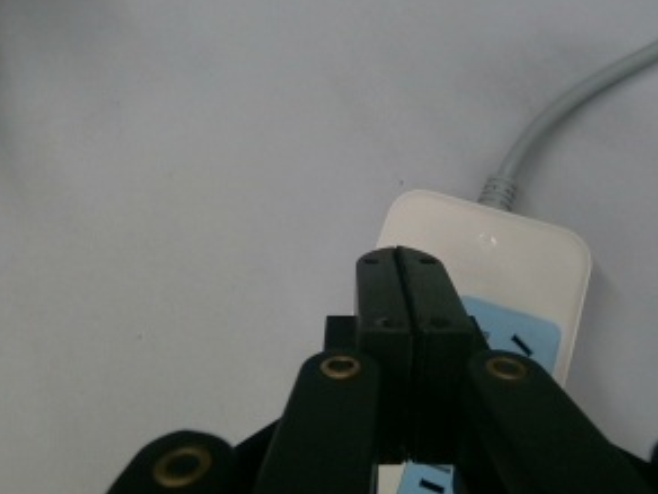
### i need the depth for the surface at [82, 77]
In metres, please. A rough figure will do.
approx. 0.25 metres

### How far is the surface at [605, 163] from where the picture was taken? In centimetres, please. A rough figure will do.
approx. 20 centimetres

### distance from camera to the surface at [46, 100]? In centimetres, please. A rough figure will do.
approx. 25 centimetres

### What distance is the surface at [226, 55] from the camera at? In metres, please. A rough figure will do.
approx. 0.24 metres

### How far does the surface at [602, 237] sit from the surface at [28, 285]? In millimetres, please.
approx. 244 millimetres

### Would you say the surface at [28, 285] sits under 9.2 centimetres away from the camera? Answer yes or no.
no

